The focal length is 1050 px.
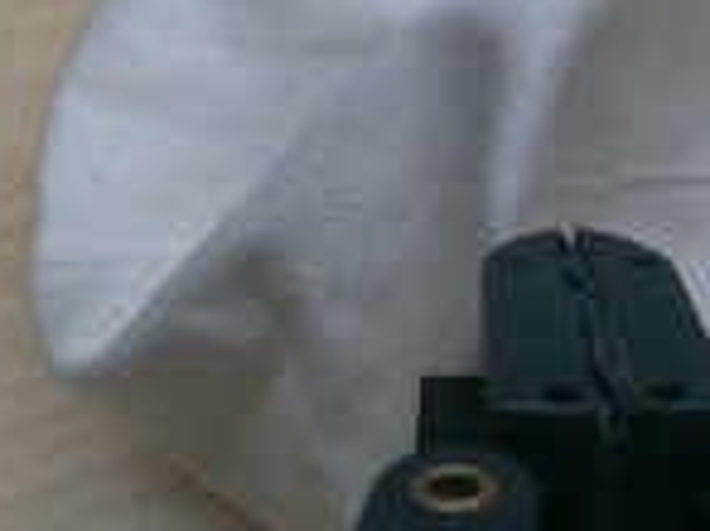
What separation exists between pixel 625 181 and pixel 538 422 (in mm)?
64

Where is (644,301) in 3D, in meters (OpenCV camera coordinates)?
(0.026, 0.003, 0.092)

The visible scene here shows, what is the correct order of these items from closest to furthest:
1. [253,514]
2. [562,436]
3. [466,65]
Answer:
1. [562,436]
2. [466,65]
3. [253,514]

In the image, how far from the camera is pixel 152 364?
4.85 inches

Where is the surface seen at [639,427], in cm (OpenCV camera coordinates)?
(2.1, 1.2, 7.6)

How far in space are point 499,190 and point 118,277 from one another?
2.18 inches

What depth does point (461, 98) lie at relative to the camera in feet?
0.38

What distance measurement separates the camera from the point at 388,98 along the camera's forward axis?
0.377ft

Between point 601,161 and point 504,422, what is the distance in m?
0.06

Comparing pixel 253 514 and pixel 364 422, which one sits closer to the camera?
pixel 364 422

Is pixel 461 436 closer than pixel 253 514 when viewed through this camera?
Yes

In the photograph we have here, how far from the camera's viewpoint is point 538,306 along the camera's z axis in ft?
0.30

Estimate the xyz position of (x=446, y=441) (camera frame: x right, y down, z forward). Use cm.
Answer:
(0.8, 1.5, 8.6)

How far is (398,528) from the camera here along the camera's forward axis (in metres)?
0.07

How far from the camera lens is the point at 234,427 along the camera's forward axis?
0.13 metres

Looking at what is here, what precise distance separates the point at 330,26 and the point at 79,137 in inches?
1.70

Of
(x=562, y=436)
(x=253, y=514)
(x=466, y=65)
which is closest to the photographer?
(x=562, y=436)

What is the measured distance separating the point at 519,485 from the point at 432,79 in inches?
2.21

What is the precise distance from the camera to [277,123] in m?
0.17

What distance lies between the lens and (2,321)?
0.19 metres

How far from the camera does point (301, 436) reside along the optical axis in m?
0.13

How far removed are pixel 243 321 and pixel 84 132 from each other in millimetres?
63

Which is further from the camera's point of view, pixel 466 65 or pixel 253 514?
pixel 253 514
